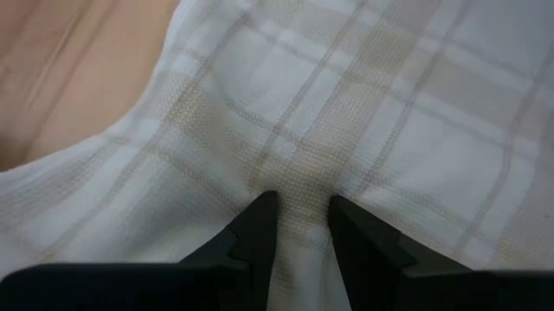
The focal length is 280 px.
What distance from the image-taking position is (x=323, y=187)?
106 millimetres

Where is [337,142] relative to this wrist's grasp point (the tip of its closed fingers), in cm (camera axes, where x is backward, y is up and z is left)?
(0.1, 2.4, -1.3)

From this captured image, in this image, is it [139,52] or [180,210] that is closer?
[180,210]

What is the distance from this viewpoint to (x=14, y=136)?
0.110 meters

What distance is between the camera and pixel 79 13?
0.125 m

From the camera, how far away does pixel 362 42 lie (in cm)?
12.3

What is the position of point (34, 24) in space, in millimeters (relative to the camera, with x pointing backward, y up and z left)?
(-123, 59, 108)

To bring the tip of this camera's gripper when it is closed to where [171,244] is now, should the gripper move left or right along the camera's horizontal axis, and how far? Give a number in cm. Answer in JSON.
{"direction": "left", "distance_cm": 4.7}

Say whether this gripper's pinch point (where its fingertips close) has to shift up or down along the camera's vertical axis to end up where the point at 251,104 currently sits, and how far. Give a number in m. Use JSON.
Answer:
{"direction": "up", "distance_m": 0.040}

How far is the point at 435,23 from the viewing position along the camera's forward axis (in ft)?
0.413

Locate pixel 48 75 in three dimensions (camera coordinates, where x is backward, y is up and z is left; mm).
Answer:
(-117, 35, 96)

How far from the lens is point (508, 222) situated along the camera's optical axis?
105mm

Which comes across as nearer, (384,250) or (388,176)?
(384,250)

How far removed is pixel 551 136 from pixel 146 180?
16.0 centimetres

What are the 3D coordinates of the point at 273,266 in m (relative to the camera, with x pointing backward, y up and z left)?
(-0.100, -0.039, 0.001)

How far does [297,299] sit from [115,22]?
0.454 ft

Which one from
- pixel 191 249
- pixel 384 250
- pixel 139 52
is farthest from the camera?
pixel 139 52

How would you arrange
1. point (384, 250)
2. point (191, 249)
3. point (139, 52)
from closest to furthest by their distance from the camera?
point (384, 250)
point (191, 249)
point (139, 52)

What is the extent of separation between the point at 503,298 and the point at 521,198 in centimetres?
9.7

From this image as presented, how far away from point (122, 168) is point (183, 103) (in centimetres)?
3.2

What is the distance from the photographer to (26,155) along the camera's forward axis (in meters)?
0.108

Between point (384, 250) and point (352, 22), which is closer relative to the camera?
point (384, 250)

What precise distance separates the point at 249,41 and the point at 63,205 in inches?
3.76

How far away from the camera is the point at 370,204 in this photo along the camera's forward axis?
10.5 cm

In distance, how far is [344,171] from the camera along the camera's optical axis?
0.107 m

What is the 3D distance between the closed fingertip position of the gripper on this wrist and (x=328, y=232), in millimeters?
14

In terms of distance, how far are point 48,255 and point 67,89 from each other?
6.6cm
